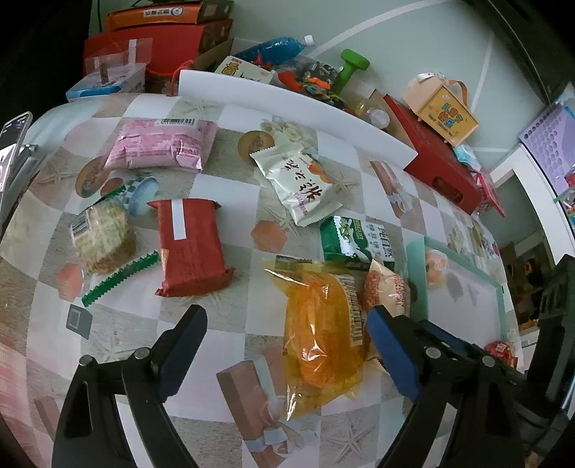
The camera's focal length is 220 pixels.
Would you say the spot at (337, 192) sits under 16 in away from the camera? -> yes
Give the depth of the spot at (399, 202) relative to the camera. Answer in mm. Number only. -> 276
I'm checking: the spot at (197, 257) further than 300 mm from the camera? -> no
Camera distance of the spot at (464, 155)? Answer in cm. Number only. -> 45.3
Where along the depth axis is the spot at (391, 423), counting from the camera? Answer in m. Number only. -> 0.146
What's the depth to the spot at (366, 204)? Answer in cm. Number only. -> 24.9
